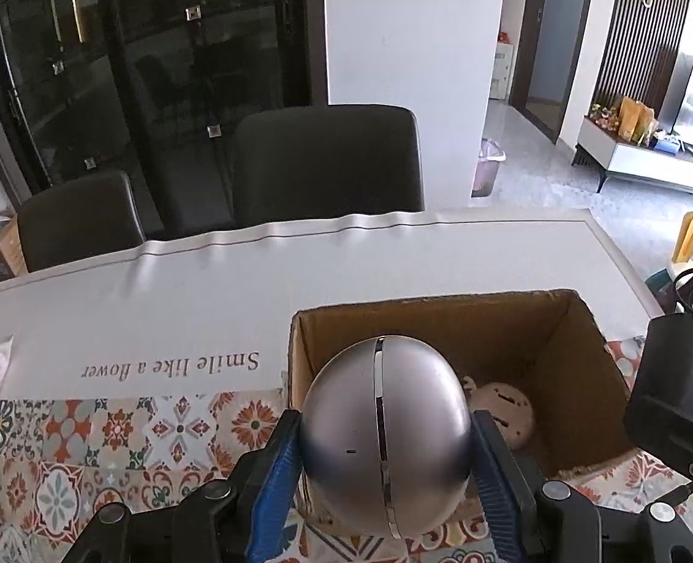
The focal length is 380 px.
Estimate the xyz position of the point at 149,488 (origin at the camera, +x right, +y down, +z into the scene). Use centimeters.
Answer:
(-21.5, 20.8, 31.4)

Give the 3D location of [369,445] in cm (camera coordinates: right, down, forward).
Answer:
(0.5, 4.2, 9.1)

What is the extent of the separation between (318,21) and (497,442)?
128.4 cm

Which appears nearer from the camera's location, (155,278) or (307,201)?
(155,278)

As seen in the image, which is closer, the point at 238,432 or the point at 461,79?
the point at 238,432

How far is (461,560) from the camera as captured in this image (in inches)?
10.00

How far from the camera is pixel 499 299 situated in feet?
0.889

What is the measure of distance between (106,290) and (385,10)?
1.123 meters

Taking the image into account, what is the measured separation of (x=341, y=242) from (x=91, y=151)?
1518 millimetres

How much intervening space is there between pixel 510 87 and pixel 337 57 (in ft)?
8.858

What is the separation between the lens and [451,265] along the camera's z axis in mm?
512

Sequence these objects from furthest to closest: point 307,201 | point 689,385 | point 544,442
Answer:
point 307,201 → point 544,442 → point 689,385

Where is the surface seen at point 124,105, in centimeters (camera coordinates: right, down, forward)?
(-89.7, -71.9, 119.7)

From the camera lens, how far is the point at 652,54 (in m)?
1.532

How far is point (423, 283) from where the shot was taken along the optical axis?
49.2cm

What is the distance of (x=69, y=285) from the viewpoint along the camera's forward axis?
0.546 meters

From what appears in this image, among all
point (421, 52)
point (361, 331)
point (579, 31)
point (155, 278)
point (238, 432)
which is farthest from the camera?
point (579, 31)

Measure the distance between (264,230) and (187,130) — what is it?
1061 millimetres

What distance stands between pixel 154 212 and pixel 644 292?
179.9 cm

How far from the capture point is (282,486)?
0.085 meters

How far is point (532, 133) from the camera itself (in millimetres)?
2605

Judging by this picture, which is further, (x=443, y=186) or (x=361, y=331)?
(x=443, y=186)

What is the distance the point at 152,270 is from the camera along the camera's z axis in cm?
54.6
